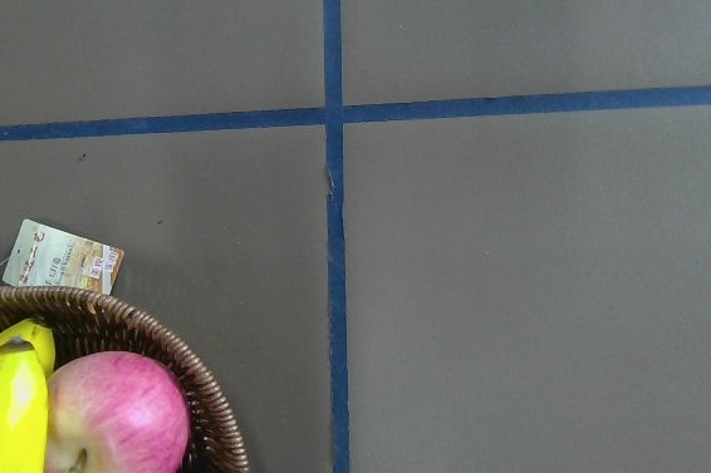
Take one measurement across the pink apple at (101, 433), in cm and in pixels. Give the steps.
Physical span ≈ 6.8 cm
Endpoints: (49, 431), (187, 438)
Apparent span = sqrt((187 - 49)^2 + (438 - 431)^2) = 138 px
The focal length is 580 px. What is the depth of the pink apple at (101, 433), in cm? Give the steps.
Depth = focal length * physical span / apparent span = 580 * 6.8 / 138 = 28.6 cm
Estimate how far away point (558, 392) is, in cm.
32.4
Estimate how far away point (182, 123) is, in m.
0.355
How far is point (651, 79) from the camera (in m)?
0.311
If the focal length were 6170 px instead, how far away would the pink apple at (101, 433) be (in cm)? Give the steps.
Depth = focal length * physical span / apparent span = 6170 * 6.8 / 138 = 304.0 cm
